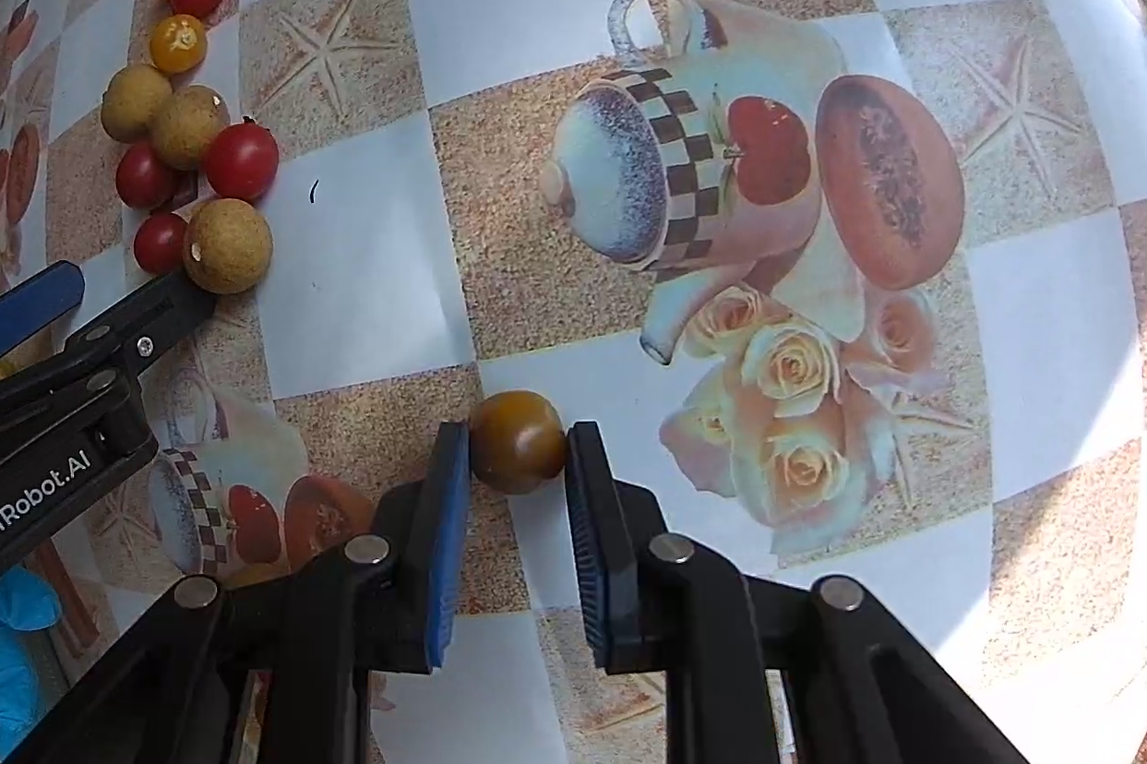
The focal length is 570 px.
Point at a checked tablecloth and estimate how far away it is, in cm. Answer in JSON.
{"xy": [364, 261], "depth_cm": 14.5}
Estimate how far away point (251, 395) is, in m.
0.152
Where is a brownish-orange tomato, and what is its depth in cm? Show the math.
Pixel: (518, 441)
Opposite edges: (511, 390), (523, 494)
Size in pixels = √((523 − 511)² + (494 − 390)²) = 105 px
Physical size ≈ 2.3 cm
Depth = focal length × physical size ÷ size in pixels = 570 × 2.3 ÷ 105 = 12.5 cm
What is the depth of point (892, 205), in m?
0.113
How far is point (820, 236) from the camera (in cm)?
11.7
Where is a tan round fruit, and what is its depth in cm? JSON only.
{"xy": [227, 244], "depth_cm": 13.6}
